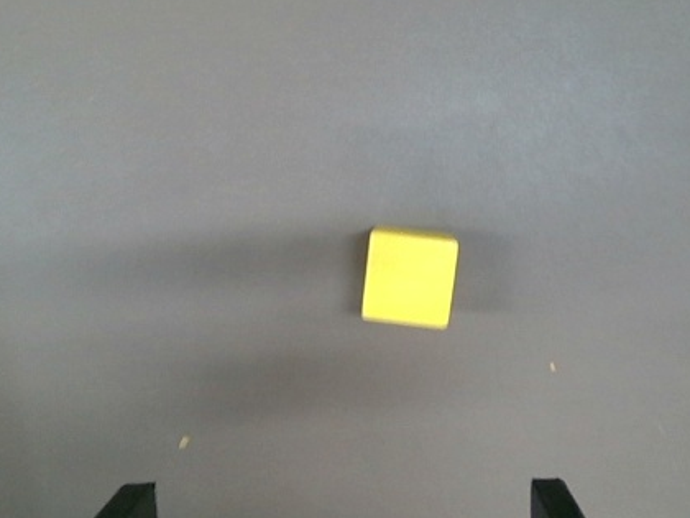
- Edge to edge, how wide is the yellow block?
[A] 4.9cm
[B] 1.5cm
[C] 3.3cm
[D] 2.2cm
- A
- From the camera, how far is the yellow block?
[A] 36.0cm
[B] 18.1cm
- A
